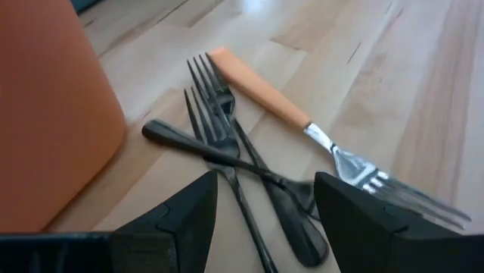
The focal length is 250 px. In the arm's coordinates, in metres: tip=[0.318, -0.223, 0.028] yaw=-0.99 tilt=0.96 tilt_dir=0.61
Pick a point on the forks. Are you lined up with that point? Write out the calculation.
Forks: at (219, 136)
Spot straight below the gripper: (264, 210)
Gap right in the image ≈ -0.029 m
Gap up in the image ≈ 0.052 m
Image right, in the arm's axes = (cos(yaw), sin(yaw)) = (cos(-0.99), sin(-0.99)) = (0.549, -0.836)
Image up, in the arm's axes = (-sin(yaw), cos(yaw)) = (0.836, 0.549)
Move = gap right * image right + gap up * image up = -0.029 * (0.549, -0.836) + 0.052 * (0.836, 0.549) = (0.028, 0.053) m
New position = tip + move = (0.318, -0.223) + (0.028, 0.053) = (0.346, -0.170) m
Distance to move = sqrt(0.028^2 + 0.053^2) = 0.060 m
Lined up (within 0.02 m)? 0.060 >= 0.02, so no
